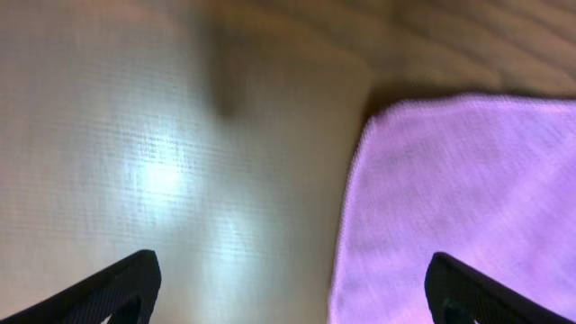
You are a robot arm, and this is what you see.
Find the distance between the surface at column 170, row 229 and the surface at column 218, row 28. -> In the real scene, the surface at column 170, row 229 and the surface at column 218, row 28 are separated by 114 millimeters, point to point.
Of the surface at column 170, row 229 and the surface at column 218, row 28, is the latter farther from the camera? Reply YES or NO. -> NO.
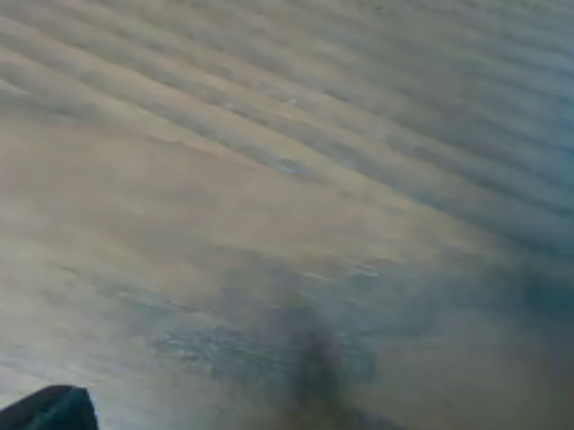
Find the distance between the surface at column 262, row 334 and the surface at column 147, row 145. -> In the real scene, the surface at column 262, row 334 and the surface at column 147, row 145 are separated by 51 millimeters, point to point.
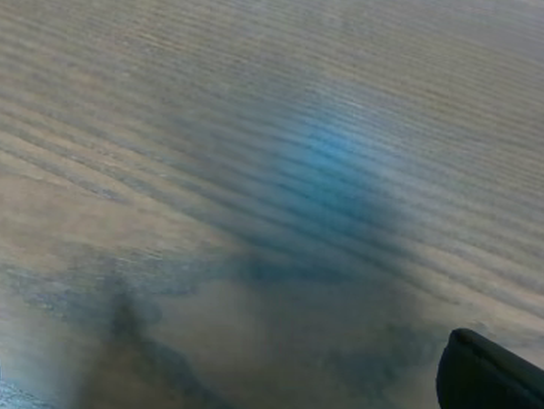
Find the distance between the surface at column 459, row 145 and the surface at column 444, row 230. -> In the real scene, the surface at column 459, row 145 and the surface at column 444, row 230 are separated by 44 millimeters, point to point.
